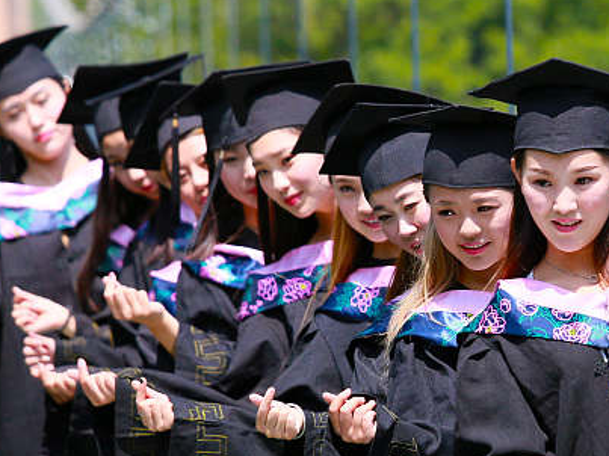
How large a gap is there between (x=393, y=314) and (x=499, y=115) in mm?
635

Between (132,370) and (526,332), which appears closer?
(526,332)

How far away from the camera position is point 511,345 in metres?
7.04

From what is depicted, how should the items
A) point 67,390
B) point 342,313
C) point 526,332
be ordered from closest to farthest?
point 526,332 < point 342,313 < point 67,390

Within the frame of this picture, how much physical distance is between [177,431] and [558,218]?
1.65 meters

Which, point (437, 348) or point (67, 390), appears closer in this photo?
point (437, 348)

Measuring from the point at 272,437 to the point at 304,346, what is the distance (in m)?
0.58

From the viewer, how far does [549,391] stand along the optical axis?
695cm

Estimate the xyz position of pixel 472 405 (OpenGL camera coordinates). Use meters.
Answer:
(0.26, -0.28, -7.04)

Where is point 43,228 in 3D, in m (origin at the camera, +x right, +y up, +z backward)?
(-0.64, 0.00, -11.07)

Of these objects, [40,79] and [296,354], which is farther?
[40,79]

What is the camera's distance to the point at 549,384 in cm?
694

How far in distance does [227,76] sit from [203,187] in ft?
2.99

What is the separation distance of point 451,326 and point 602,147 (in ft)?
1.92

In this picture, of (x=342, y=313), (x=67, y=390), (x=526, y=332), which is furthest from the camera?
(x=67, y=390)

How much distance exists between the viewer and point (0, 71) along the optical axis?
11153 millimetres

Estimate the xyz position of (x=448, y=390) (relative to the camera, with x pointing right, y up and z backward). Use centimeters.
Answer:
(23, -26, -740)

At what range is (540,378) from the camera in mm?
6950

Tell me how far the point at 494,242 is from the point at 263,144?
1.78m

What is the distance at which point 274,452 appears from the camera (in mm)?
8285

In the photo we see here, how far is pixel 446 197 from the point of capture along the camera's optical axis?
24.1 feet

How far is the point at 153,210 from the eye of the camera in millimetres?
10837

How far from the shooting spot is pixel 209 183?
10093mm
